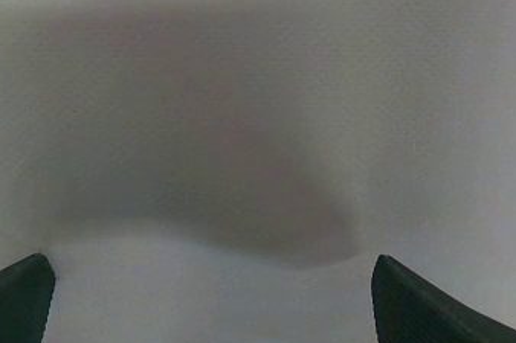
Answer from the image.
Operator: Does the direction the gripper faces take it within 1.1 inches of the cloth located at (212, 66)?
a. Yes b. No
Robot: b
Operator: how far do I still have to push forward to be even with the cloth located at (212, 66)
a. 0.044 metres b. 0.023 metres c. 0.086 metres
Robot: b
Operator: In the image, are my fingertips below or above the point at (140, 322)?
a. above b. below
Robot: a
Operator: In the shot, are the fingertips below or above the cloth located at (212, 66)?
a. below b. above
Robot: a
